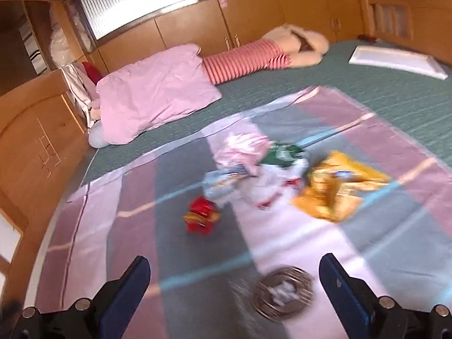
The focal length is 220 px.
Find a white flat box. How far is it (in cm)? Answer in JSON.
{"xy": [398, 60], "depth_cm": 73.7}
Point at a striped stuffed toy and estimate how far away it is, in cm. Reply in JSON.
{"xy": [250, 58], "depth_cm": 88.8}
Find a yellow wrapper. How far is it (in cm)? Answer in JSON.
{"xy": [339, 187], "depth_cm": 28.0}
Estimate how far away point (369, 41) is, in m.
1.055
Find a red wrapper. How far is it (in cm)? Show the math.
Pixel: (202, 216)
Edge pixels: (190, 232), (211, 201)
Size in pixels = √((211 - 190)² + (232 - 201)²) = 37 px
Physical size ≈ 6.4 cm
Distance from the camera = focal length · physical size / size in pixels = 220 · 6.4 / 37 = 38.1 cm
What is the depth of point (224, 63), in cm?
88.3
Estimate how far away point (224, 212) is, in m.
0.386
